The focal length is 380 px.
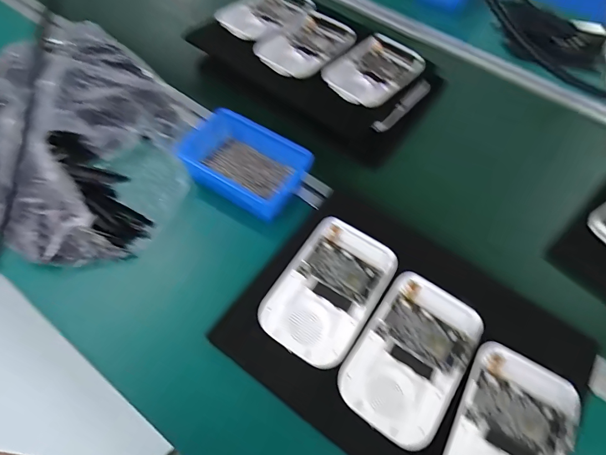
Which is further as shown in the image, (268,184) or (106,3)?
(106,3)

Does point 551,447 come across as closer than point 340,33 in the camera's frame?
Yes

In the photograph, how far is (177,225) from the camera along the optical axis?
1.546 ft

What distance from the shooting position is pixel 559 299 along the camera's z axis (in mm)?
618

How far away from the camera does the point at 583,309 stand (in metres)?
0.583

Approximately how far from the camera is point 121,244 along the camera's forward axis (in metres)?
0.445

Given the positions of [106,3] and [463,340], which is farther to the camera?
[106,3]

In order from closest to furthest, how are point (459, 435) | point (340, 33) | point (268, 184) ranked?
point (459, 435)
point (268, 184)
point (340, 33)

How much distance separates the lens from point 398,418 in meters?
0.353

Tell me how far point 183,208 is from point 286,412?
26.8 centimetres

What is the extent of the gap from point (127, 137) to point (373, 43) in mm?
403

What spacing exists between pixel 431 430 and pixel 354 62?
19.73 inches

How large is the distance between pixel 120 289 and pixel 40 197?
142 mm

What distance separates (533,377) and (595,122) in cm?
44.3

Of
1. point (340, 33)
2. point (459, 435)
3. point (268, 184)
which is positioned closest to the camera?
point (459, 435)

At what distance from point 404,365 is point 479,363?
7.6 centimetres

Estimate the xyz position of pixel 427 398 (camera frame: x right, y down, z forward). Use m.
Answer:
(0.120, 0.164, 0.365)

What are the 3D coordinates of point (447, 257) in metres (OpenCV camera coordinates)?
(0.289, 0.059, 0.758)

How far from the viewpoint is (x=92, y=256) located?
42.7 cm

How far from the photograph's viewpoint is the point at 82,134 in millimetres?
473

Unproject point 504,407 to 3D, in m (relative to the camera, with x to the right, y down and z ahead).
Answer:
(0.195, 0.175, 0.368)

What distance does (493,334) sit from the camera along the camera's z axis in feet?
2.273

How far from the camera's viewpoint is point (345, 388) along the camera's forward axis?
1.182 feet
